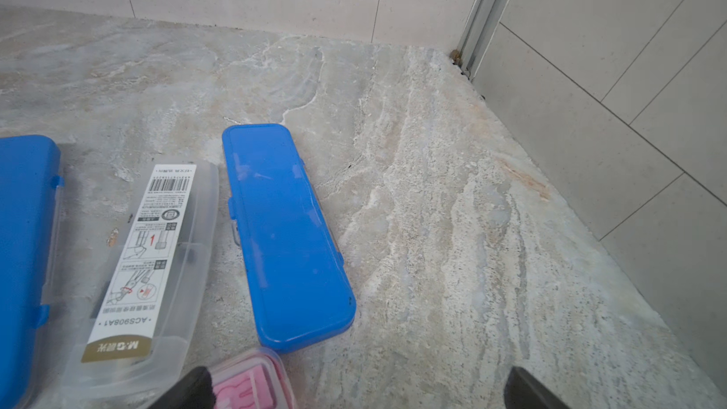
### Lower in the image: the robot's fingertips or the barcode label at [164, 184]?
The robot's fingertips

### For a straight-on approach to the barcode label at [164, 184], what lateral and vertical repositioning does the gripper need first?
Left by 119 mm, up by 19 mm

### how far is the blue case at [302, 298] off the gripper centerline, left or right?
Left by 27 mm

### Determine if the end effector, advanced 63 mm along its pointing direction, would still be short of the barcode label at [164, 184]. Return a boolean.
True

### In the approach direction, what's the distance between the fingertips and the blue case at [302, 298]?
55 mm

